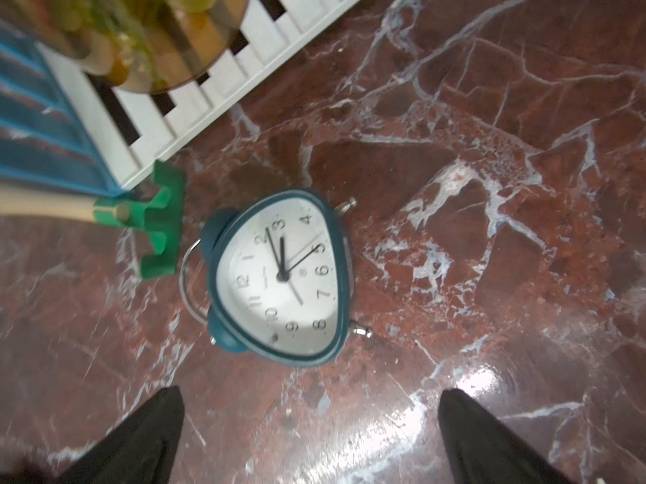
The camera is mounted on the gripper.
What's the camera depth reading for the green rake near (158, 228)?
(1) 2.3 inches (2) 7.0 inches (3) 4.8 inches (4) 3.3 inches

(2) 7.0 inches

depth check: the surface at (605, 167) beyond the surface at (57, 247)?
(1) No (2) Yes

(1) No

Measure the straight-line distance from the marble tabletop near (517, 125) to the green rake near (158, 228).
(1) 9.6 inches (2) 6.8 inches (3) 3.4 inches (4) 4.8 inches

(1) 9.6 inches

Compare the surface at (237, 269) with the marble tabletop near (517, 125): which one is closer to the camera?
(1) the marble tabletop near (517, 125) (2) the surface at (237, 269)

(2) the surface at (237, 269)

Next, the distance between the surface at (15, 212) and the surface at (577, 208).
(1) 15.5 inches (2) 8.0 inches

(1) 15.5 inches

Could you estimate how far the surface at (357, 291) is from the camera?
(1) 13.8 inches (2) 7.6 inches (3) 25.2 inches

(2) 7.6 inches

